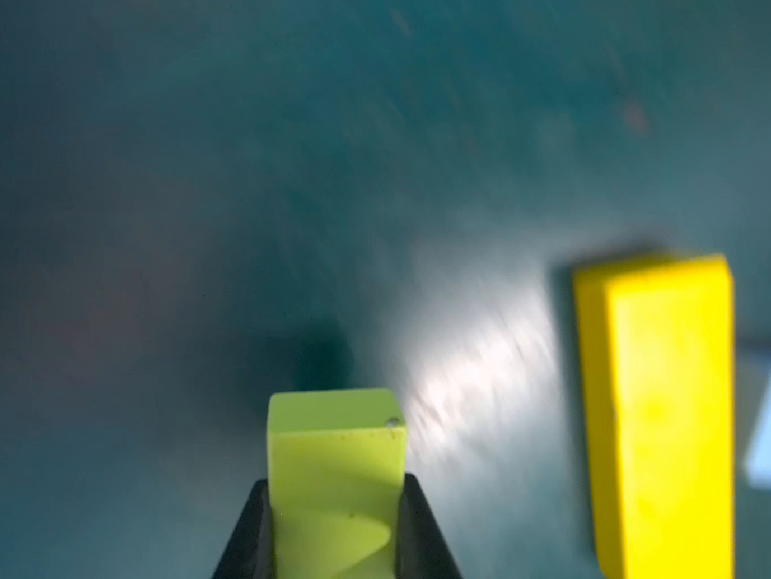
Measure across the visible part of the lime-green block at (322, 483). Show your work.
Actual size ~ 2.9 cm
Edges: (269, 483), (403, 483)
Size in pixels = 403 - 269 = 134 px
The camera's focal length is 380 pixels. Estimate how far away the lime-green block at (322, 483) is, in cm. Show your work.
Distance = focal length * actual size / size in pixels = 380 * 2.9 / 134 = 8.2 cm
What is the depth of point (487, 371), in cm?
10.9
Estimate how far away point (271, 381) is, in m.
0.11
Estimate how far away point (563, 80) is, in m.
0.10
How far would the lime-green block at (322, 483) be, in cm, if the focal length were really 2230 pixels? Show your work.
Distance = focal length * actual size / size in pixels = 2230 * 2.9 / 134 = 48.3 cm
